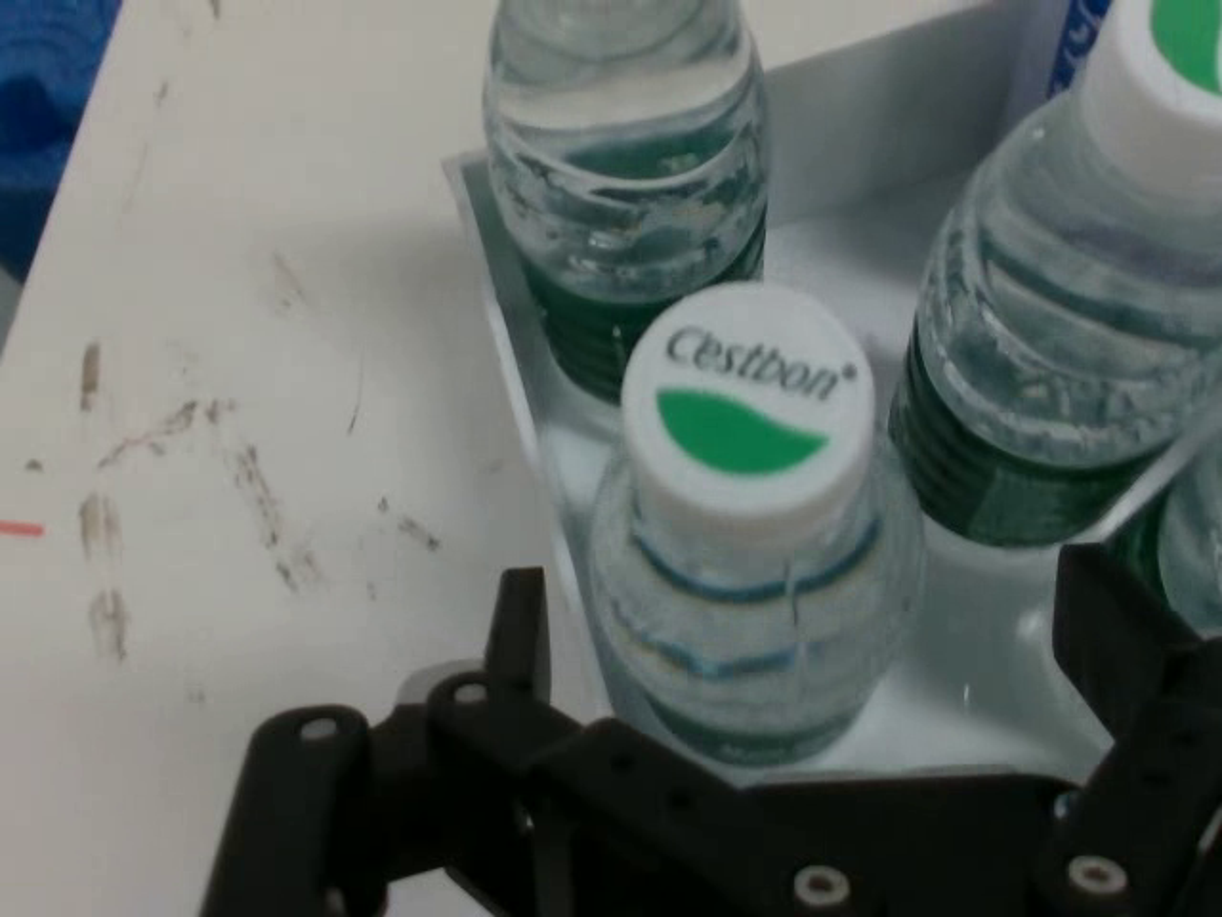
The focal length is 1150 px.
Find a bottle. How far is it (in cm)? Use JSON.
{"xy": [625, 132], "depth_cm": 21.1}
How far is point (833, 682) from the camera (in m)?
0.20
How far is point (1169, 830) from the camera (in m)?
0.10
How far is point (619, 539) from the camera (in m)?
0.17
